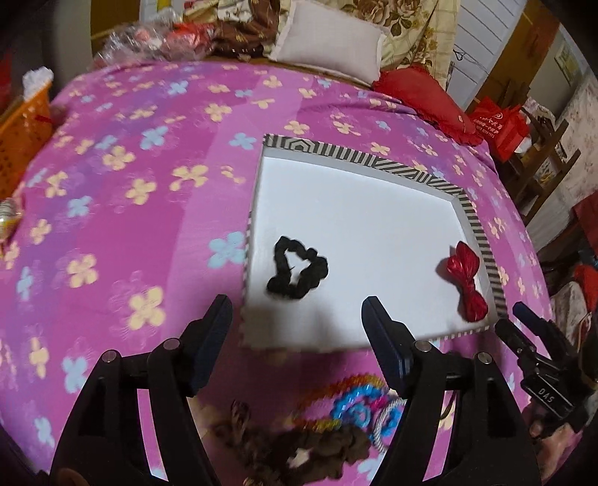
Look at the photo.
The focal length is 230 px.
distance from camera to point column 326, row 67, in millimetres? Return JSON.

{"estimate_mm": 619}

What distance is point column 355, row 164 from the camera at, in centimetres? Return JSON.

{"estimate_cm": 28.3}

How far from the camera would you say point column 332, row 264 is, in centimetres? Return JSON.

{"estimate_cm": 21.9}

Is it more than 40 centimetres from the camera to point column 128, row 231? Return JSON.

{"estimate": false}

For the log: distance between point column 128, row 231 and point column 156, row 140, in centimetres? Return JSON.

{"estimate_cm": 14.5}

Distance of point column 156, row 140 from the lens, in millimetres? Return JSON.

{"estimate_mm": 249}

